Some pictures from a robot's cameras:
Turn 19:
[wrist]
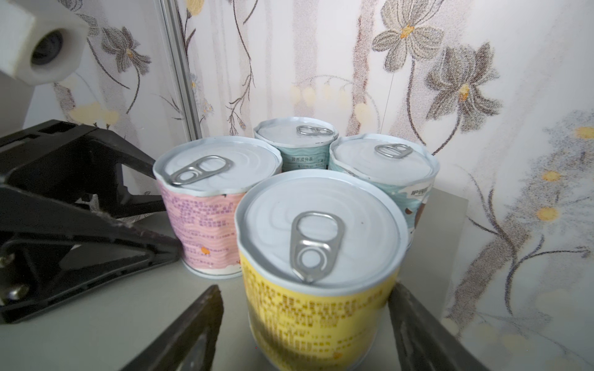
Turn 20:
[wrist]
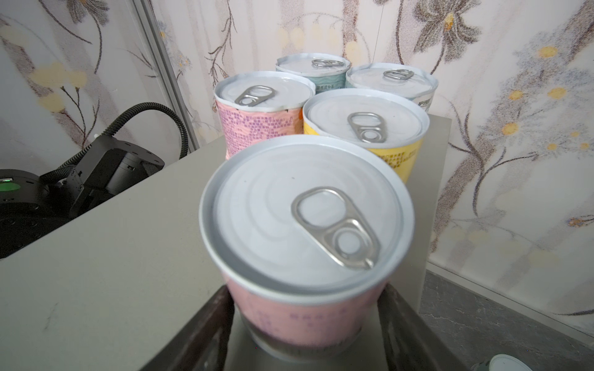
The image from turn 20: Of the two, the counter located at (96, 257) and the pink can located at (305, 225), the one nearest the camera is the pink can.
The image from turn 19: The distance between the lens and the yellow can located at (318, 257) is 7.6 centimetres.
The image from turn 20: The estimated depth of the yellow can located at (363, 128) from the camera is 11.9 centimetres.
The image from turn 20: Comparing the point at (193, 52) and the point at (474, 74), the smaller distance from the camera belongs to the point at (474, 74).
